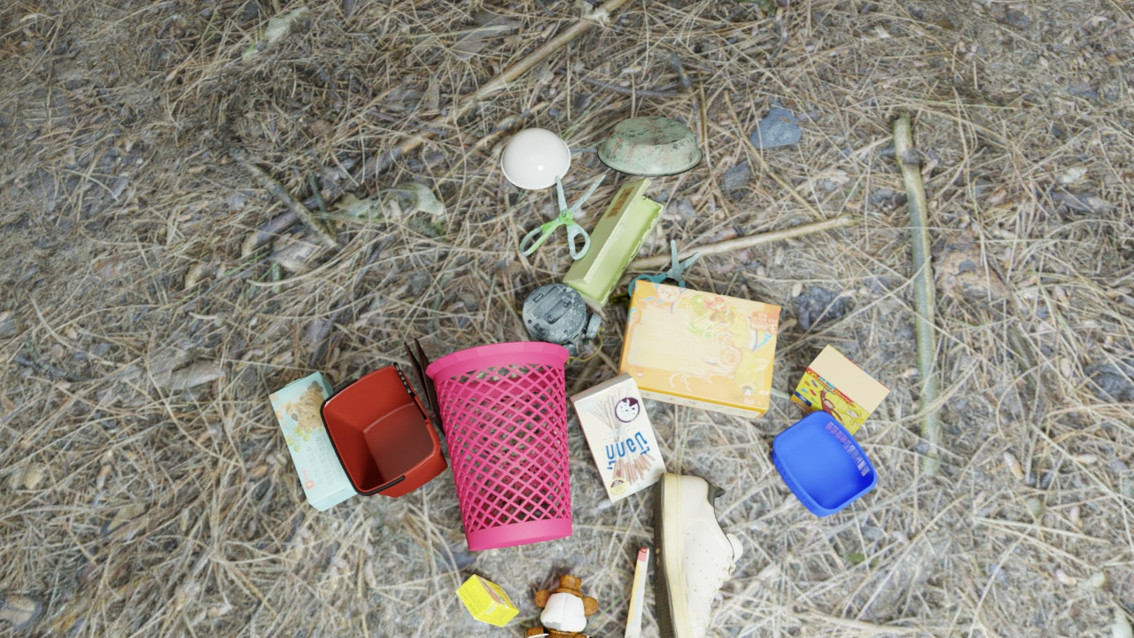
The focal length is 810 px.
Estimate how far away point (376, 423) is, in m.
0.945
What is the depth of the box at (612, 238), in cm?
118.2
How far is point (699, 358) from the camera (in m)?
1.038
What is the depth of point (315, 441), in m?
1.064
